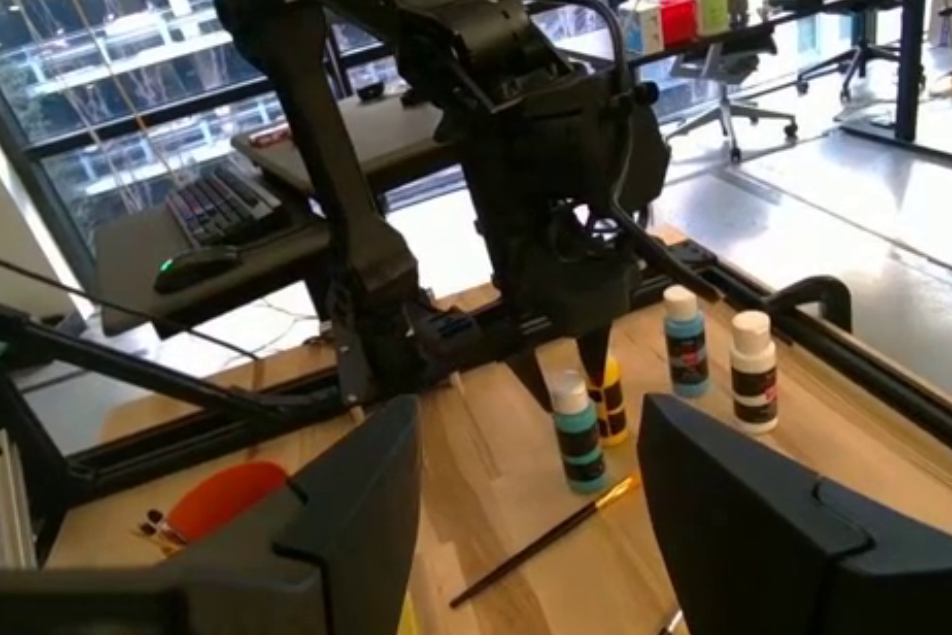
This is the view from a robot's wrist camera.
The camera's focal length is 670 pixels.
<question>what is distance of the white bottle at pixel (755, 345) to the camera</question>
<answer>Approximately 50.4 cm.</answer>
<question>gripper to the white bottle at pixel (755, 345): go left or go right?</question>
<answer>Right.</answer>
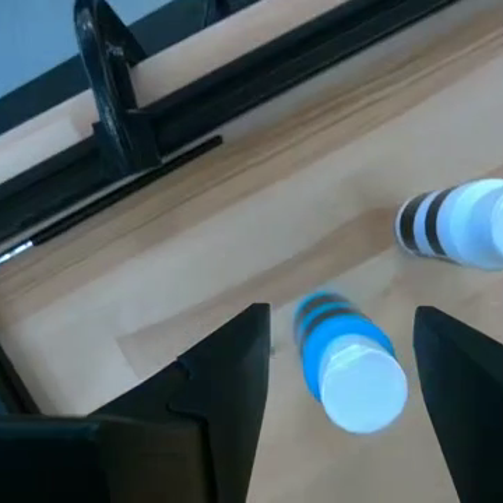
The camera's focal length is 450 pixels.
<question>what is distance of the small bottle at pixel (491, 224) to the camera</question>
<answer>Approximately 13.8 cm.</answer>
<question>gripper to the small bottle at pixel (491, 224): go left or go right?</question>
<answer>Right.</answer>
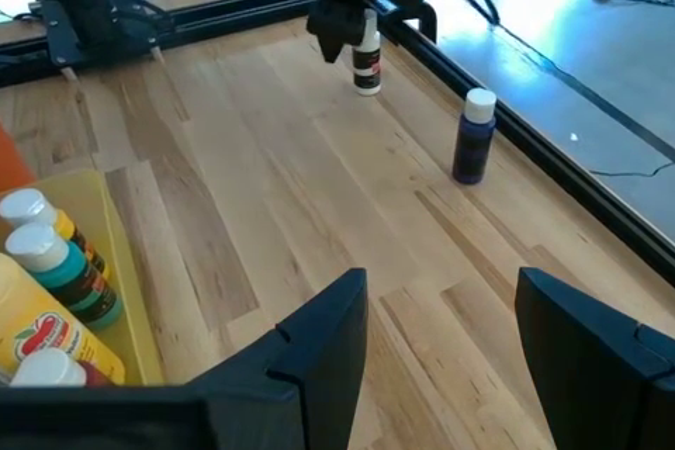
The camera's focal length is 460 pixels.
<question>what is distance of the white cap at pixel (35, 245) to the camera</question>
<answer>Approximately 28.6 cm.</answer>
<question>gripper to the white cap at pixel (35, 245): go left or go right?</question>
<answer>Left.</answer>
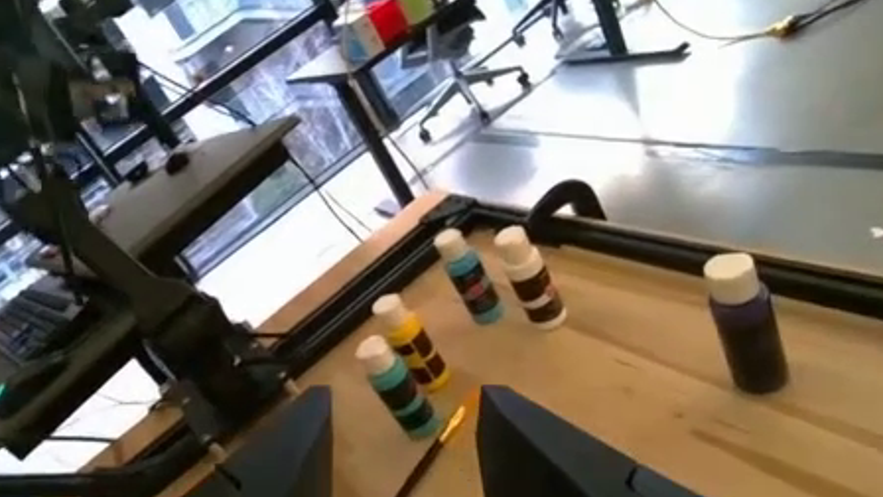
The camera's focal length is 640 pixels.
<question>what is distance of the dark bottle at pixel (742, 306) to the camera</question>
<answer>Approximately 38.7 cm.</answer>
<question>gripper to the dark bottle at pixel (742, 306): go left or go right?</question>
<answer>Right.</answer>
